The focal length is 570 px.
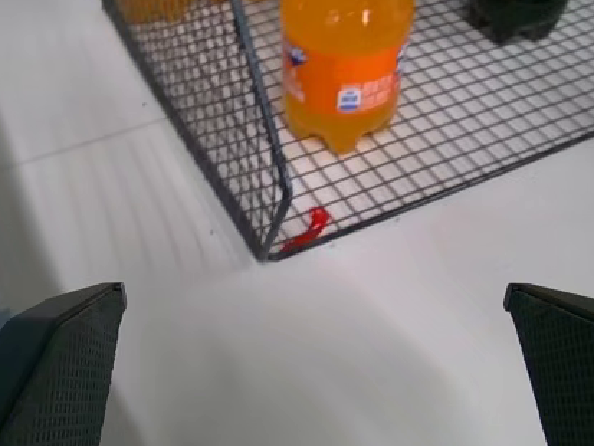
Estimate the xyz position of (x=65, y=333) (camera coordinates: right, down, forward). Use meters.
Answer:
(-0.031, 0.015, 0.074)

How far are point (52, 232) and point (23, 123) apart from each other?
0.289ft

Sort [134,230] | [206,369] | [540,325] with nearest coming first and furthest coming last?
[540,325] → [206,369] → [134,230]

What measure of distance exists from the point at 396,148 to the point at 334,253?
3.24 inches

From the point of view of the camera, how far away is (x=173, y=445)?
208mm

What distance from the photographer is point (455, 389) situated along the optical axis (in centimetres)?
22.7

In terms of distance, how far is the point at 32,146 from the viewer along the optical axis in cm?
30.9

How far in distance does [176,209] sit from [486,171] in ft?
0.537

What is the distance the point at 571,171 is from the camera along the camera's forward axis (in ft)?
1.017

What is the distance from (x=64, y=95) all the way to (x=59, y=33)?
67 mm

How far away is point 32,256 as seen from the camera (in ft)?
0.856

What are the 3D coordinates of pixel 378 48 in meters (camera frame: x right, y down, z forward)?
(0.036, -0.078, 0.262)

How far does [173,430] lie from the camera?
0.693 feet

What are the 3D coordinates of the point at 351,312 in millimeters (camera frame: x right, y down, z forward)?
(24, 39, 249)

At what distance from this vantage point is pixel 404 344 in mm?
240

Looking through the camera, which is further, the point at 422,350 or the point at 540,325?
the point at 422,350

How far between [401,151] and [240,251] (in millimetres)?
110

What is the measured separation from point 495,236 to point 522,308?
18.7cm

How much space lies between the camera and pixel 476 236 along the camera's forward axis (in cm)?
27.9

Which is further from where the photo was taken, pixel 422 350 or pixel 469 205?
pixel 469 205

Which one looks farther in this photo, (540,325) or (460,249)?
(460,249)

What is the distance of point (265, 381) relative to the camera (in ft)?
0.742

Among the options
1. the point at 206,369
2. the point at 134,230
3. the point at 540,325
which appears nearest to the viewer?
the point at 540,325
